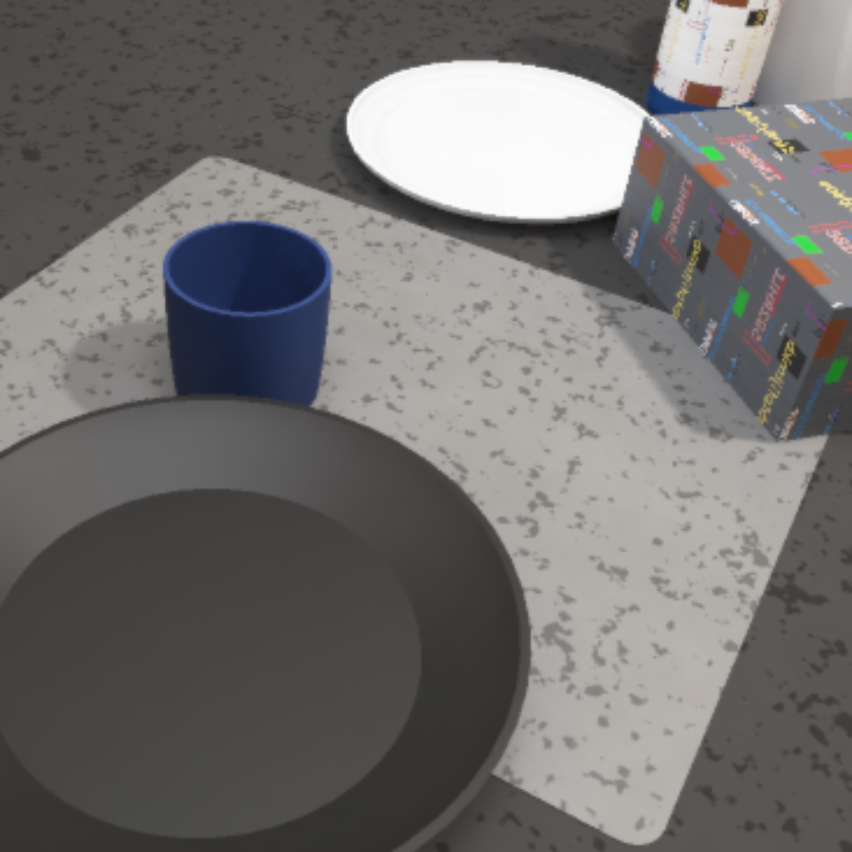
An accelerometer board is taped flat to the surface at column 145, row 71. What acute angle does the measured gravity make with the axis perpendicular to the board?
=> 0 degrees
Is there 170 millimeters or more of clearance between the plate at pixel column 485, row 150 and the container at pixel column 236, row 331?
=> no
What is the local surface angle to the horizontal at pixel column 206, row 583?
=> 0 degrees
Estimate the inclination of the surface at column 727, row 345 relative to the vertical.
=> 0 degrees
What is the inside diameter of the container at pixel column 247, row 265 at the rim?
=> 58 millimeters
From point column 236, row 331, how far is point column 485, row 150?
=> 261 millimeters
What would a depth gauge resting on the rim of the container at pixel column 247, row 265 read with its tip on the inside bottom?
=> 53 millimeters
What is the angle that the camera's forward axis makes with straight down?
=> 49 degrees
